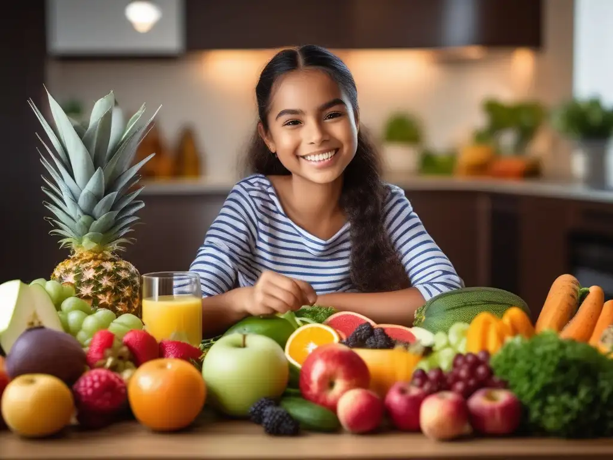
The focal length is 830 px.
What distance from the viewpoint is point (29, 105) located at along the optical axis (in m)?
4.81

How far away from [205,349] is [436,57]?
4.30m

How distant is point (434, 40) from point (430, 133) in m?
0.69

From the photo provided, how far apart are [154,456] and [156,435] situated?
9 cm

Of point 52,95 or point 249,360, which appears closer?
point 249,360

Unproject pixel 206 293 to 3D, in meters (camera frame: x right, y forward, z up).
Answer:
(-0.23, 1.88, -0.14)

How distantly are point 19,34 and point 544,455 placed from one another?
448 centimetres

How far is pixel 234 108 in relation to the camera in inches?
212

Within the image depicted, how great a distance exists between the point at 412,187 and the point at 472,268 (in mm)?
634

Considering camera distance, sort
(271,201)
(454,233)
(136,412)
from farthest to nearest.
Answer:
(454,233), (271,201), (136,412)

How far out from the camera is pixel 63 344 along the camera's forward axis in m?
1.08

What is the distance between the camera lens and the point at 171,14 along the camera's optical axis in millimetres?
4855

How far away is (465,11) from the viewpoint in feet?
16.2

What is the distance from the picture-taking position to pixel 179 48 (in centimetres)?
492

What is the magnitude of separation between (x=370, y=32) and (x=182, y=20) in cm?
112

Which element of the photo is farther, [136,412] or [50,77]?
[50,77]

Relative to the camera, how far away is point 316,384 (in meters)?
1.07

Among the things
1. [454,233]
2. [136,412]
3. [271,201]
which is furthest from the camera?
[454,233]

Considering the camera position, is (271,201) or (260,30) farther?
(260,30)

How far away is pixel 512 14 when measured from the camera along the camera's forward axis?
4.95 m

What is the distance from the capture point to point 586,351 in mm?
1005

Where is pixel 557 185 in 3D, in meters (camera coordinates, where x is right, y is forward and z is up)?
(1.31, 4.32, 0.23)

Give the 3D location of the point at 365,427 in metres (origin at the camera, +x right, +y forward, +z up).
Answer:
(0.07, 1.01, -0.24)
